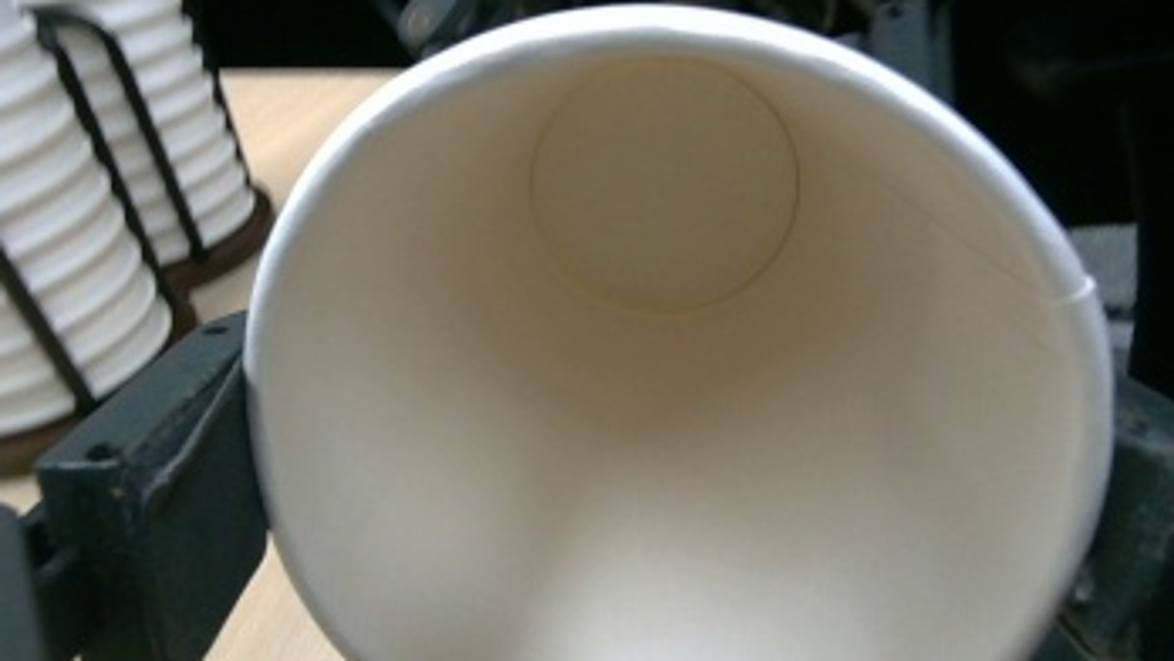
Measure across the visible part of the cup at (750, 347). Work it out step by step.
Physical size ≈ 7.6 cm
Endpoints: (247, 347), (1104, 347)
Apparent size = 1104 - 247 = 857 px
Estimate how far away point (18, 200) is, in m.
0.223
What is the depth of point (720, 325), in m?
0.123
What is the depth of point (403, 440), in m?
0.089
